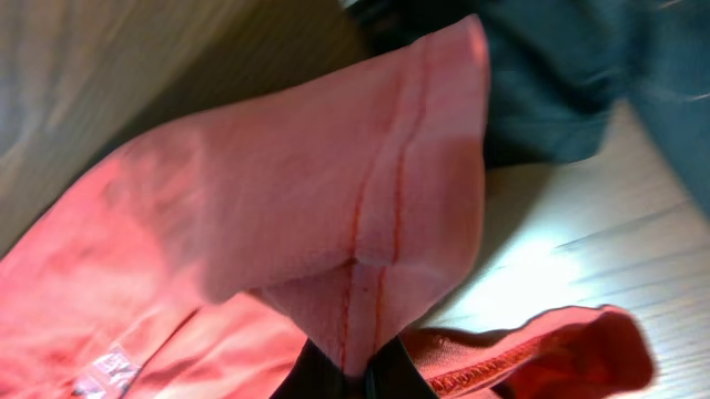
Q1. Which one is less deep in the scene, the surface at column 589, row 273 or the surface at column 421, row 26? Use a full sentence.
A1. From the camera's viewpoint, the closer of the surface at column 589, row 273 and the surface at column 421, row 26 is the surface at column 421, row 26.

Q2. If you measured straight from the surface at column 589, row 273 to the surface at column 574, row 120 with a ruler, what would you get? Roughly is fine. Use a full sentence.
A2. The Euclidean distance from the surface at column 589, row 273 to the surface at column 574, row 120 measures 86 millimeters.

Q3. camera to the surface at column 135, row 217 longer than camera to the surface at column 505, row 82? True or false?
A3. True.

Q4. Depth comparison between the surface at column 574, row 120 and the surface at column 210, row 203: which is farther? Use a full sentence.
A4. Of the surface at column 574, row 120 and the surface at column 210, row 203, the more distant from the viewpoint is the surface at column 210, row 203.

